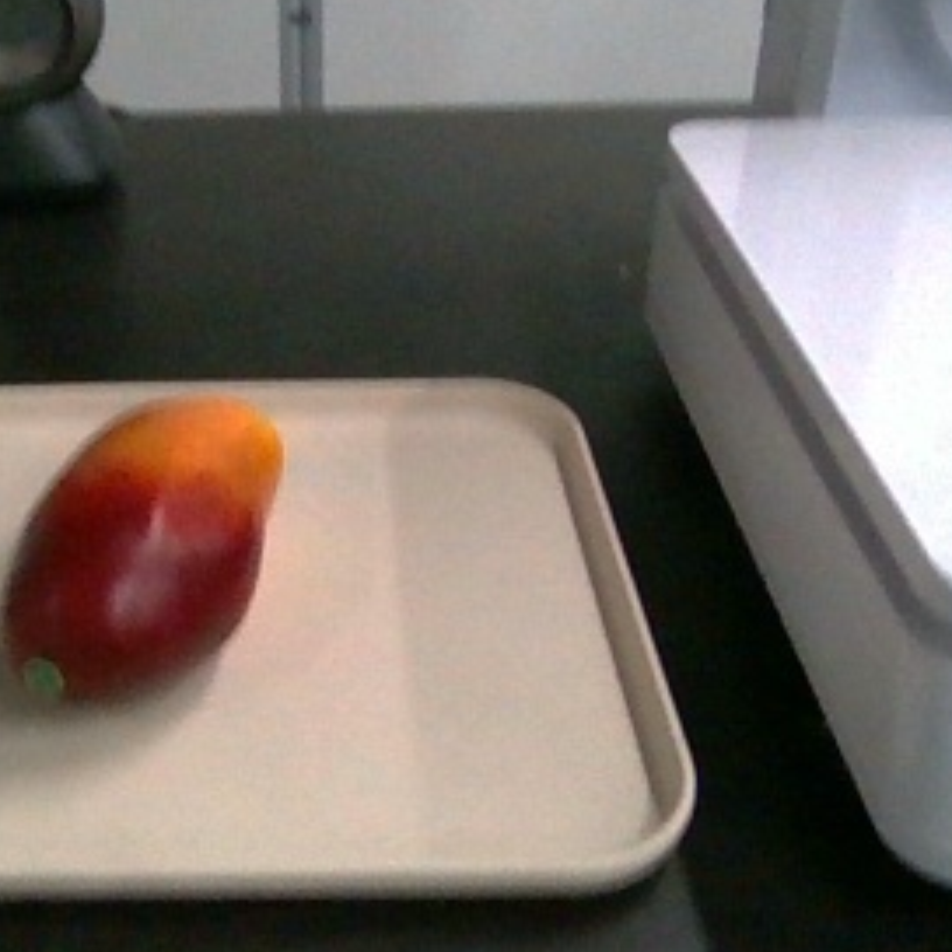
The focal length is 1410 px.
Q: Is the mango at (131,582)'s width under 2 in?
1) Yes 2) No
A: 2
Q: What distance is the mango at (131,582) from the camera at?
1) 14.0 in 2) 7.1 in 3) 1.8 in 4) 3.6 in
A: 1
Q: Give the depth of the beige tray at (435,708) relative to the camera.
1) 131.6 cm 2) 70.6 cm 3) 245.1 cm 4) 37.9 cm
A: 4
